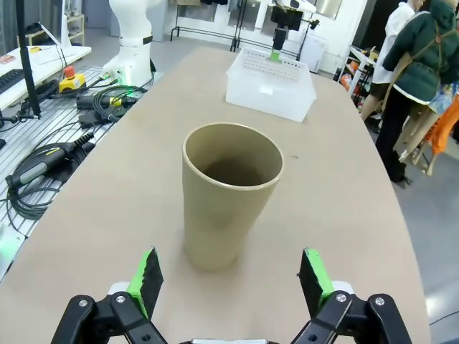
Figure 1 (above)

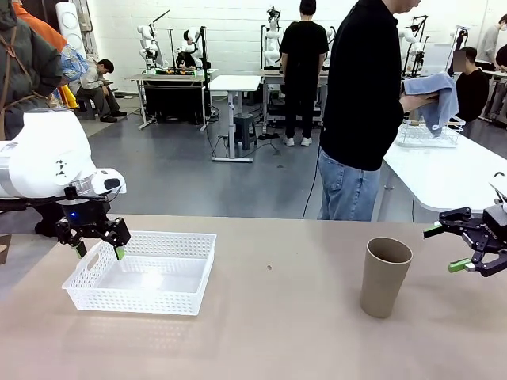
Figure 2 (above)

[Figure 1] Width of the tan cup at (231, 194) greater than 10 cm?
no
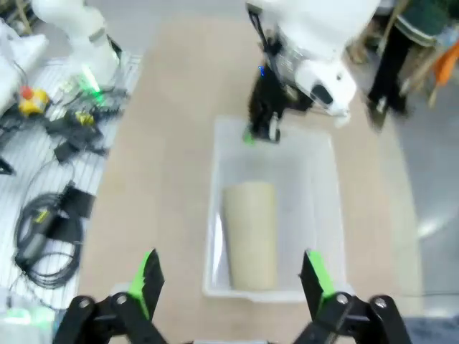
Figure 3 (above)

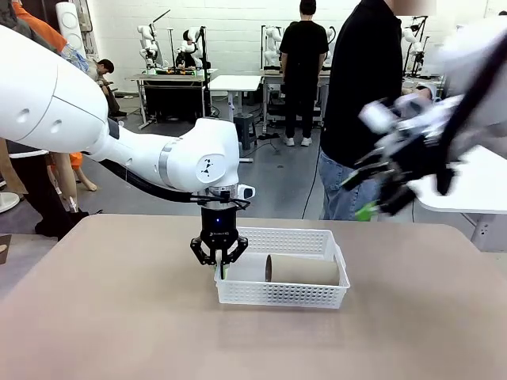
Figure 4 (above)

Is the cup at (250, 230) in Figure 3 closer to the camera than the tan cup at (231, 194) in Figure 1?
no
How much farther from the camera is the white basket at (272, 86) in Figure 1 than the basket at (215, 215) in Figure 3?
10.3 cm
